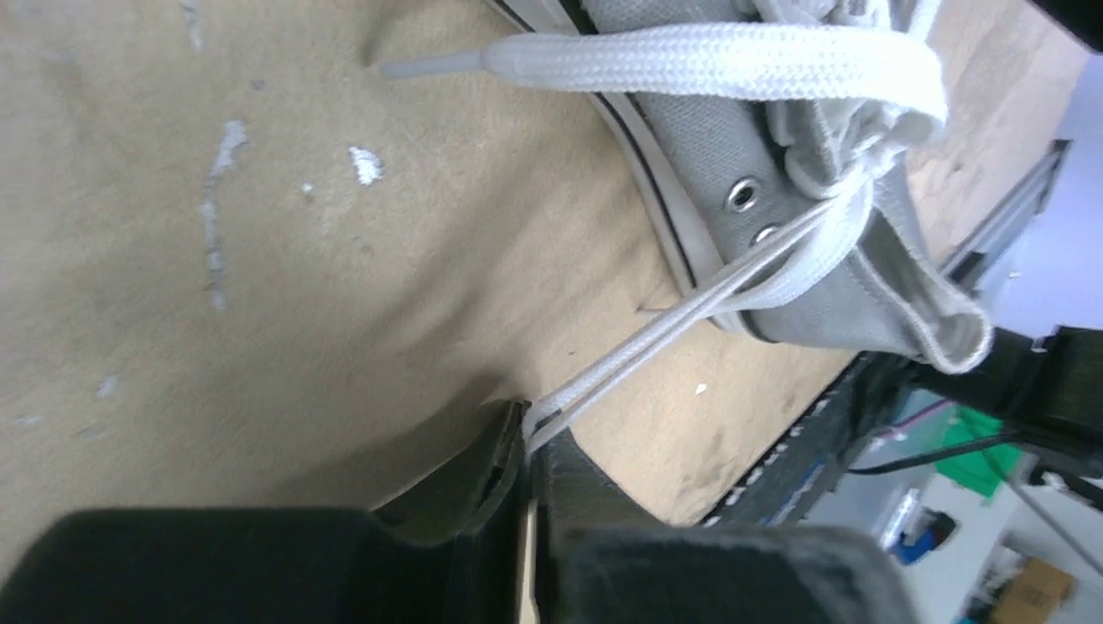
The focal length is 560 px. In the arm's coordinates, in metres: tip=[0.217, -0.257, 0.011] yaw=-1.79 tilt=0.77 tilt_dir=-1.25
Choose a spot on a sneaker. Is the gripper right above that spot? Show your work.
Sneaker: pixel (768, 98)
Spot straight below the gripper: (519, 403)
Offset right in the picture ≈ 0.005 m
Offset up in the picture ≈ 0.082 m
Picture right, in the arm's axes = (cos(yaw), sin(yaw)) = (cos(-1.79), sin(-1.79)) = (-0.217, -0.976)
Picture up, in the arm's axes = (-sin(yaw), cos(yaw)) = (0.976, -0.217)
Move = offset right × picture right + offset up × picture up = 0.005 × (-0.217, -0.976) + 0.082 × (0.976, -0.217) = (0.079, -0.023) m
New position = tip + move = (0.217, -0.257) + (0.079, -0.023) = (0.296, -0.280) m
Distance to move = √(0.079² + (-0.023)²) = 0.082 m
Lined up (within 0.02 m)? 0.082 ≥ 0.02, so no
